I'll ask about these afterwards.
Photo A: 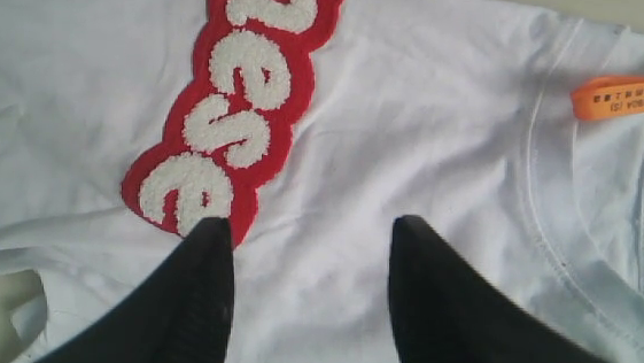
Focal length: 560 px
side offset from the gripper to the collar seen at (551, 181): 107 mm right
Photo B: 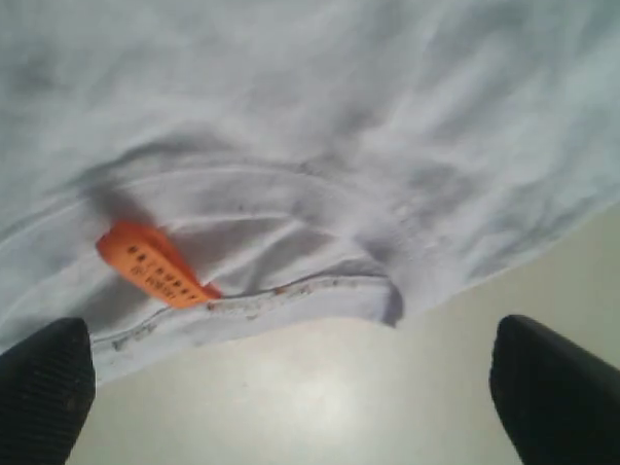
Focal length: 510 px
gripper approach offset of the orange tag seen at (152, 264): 51 mm
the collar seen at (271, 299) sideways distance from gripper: 8 mm left
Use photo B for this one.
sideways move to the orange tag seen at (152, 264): 46 mm left
